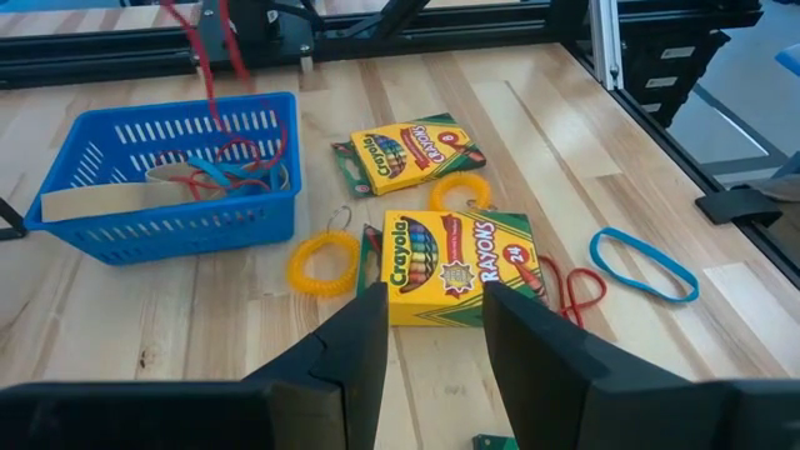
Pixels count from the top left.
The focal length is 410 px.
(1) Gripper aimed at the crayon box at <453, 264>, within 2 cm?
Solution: No.
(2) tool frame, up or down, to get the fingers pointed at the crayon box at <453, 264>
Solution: Down.
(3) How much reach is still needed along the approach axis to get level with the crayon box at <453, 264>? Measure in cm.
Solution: 12.7 cm.
